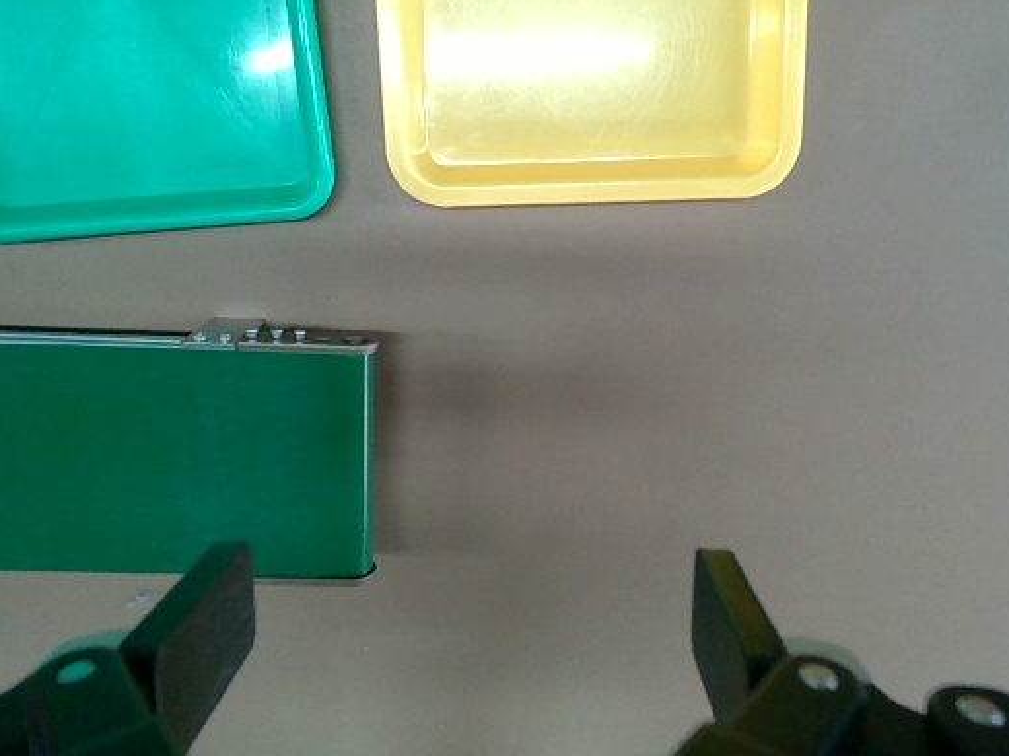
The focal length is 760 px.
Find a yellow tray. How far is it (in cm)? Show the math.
Pixel: (593, 16)
Endpoints: (378, 15), (807, 15)
Size in the image = 807 - 378 = 429 px
True size: about 26.8 cm
Distance = focal length * true size / size in the image = 760 * 26.8 / 429 = 47.5 cm
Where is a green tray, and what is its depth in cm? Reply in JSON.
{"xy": [98, 16], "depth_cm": 47.0}
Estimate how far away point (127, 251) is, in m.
0.501
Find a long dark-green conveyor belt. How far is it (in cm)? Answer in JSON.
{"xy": [135, 446], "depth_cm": 45.6}
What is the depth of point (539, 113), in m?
0.495
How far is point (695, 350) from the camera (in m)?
0.533
